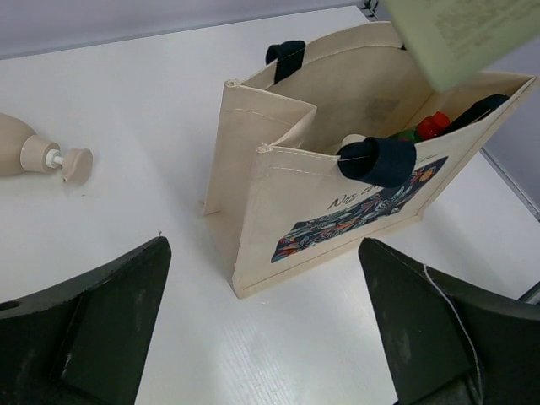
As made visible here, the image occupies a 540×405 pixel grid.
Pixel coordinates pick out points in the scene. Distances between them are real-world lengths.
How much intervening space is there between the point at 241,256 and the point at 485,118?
275 mm

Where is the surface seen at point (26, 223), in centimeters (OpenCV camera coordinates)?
(-30.8, 2.2, 41.0)

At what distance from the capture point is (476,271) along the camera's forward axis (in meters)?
0.534

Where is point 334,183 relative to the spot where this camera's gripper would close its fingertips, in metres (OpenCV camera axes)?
(0.055, -0.038, 0.125)

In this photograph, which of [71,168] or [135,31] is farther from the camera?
[135,31]

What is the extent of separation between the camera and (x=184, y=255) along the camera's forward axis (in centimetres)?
43.8

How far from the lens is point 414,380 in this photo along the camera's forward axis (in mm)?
98

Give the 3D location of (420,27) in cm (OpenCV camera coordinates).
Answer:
(7.3, -8.7, 15.9)

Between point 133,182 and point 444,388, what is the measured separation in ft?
1.504

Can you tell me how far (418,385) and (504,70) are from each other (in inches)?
30.39

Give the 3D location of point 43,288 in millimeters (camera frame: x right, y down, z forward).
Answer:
(-268, 97, 383)

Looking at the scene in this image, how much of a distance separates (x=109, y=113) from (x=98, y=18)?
0.593 feet

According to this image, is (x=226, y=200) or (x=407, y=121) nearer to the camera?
(x=226, y=200)

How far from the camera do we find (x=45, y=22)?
1.678ft

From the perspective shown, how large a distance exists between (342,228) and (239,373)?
0.222 meters

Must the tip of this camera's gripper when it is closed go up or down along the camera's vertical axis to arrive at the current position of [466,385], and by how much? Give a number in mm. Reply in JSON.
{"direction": "down", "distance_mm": 21}

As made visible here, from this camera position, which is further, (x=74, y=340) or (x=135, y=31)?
(x=135, y=31)

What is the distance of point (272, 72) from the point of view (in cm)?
28.6

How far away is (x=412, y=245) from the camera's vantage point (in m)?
0.527

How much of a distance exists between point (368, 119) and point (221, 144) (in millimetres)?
253

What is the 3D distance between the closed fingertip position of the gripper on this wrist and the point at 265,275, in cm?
29.2

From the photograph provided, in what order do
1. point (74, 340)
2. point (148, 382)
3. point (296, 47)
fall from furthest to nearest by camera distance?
point (148, 382), point (296, 47), point (74, 340)

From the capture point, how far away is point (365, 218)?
44.6 centimetres

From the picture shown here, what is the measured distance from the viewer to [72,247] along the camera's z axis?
409mm

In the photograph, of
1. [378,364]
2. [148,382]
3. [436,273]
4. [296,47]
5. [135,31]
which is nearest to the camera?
[436,273]

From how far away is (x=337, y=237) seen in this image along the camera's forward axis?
0.478 meters

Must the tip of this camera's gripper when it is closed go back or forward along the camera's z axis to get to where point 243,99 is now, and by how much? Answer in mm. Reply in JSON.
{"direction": "forward", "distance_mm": 115}
